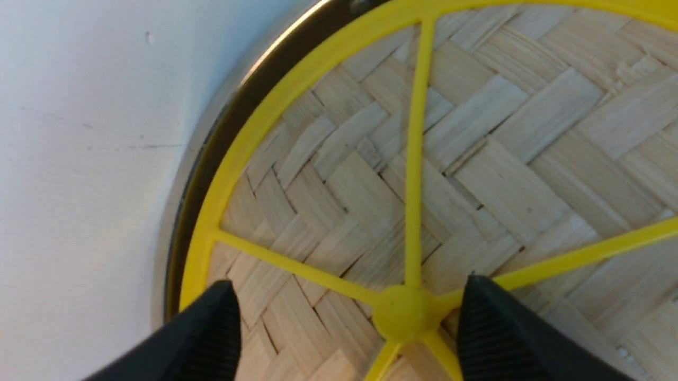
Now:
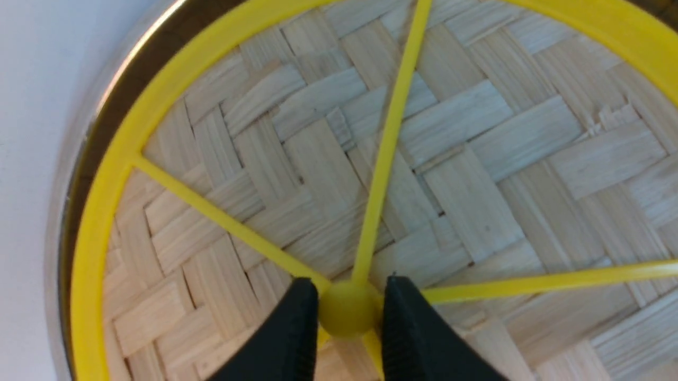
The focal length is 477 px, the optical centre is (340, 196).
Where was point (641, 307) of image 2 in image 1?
out of view
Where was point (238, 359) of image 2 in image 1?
on the gripper
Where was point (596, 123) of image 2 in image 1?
moved
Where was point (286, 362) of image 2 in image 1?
on the gripper
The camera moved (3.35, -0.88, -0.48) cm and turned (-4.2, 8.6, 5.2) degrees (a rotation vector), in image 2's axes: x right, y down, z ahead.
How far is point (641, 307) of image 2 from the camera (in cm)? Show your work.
In image 1: out of view, so can't triangulate
Depth: about 11.6 cm
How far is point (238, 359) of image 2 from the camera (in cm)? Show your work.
In image 1: it moves with the camera, so can't triangulate
Depth: about 8.0 cm
